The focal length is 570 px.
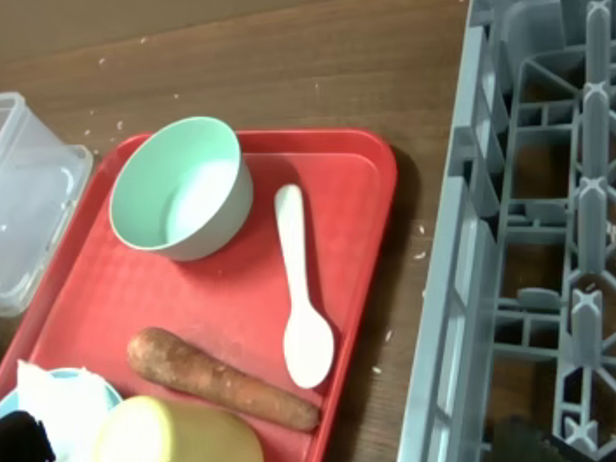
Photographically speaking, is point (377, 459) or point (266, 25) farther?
point (266, 25)

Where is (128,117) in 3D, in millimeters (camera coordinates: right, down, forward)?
(-187, -118, 574)

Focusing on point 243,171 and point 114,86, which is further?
point 114,86

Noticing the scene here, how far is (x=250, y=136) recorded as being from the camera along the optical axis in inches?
18.35

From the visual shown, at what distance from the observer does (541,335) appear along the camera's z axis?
30.6 centimetres

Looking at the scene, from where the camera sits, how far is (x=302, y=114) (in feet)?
1.56

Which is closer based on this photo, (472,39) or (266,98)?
(472,39)

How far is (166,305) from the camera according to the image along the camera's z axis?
429mm

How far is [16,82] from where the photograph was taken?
716 mm

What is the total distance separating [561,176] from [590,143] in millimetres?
58

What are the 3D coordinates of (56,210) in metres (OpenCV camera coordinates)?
(-0.243, -0.020, 0.529)

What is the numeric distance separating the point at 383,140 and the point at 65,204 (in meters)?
0.31

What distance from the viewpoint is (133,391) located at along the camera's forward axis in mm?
403

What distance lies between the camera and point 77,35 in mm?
668

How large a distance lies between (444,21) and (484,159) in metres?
0.21

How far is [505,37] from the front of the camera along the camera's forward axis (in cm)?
35.7

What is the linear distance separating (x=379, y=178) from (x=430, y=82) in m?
0.09

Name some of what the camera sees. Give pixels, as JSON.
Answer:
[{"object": "rack wall", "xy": [445, 360]}]
